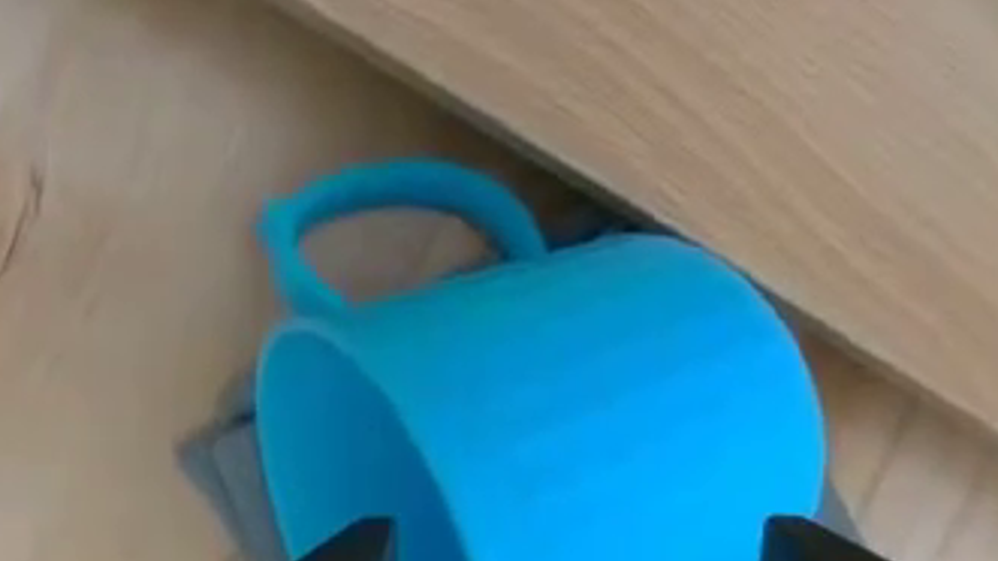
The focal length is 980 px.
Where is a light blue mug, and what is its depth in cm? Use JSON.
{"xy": [553, 408], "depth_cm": 16.1}
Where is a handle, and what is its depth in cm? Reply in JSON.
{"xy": [420, 182], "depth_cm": 22.8}
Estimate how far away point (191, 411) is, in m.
0.217
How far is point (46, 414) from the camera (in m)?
0.206
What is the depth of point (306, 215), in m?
0.217
